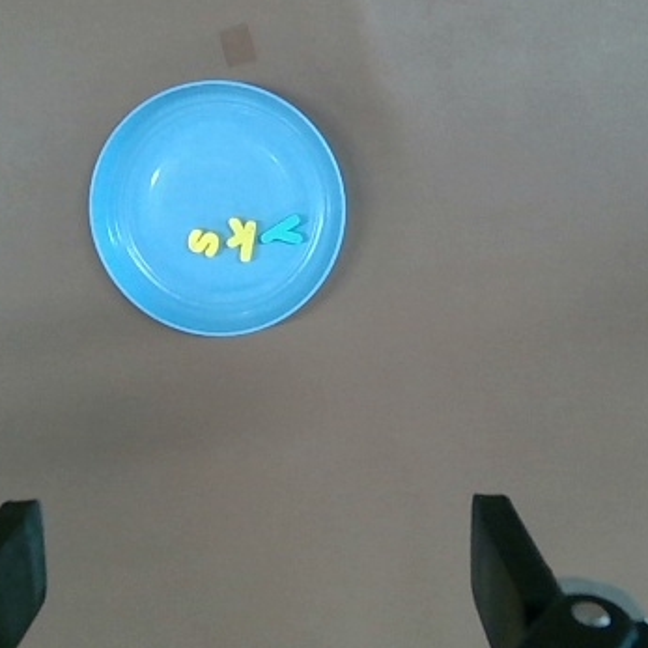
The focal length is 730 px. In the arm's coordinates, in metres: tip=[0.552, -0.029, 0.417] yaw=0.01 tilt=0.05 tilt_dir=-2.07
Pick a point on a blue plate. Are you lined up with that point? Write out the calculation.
Blue plate: at (211, 154)
Where the gripper would land: (307, 246)
Error right in the picture ≈ -0.073 m
Error up in the picture ≈ 0.075 m
Picture right, in the arm's axes = (cos(yaw), sin(yaw)) = (cos(0.01), sin(0.01)) = (1.000, 0.010)
Picture up, in the arm's axes = (-sin(yaw), cos(yaw)) = (-0.010, 1.000)
Move = error right * picture right + error up * picture up = -0.073 * (1.000, 0.010) + 0.075 * (-0.010, 1.000) = (-0.074, 0.074) m
Target = tip + move = (0.552, -0.029) + (-0.074, 0.074) = (0.478, 0.045) m
Length of the move = sqrt((-0.074)^2 + 0.074^2) = 0.105 m
Lined up (within 0.02 m)? 0.105 >= 0.02, so no
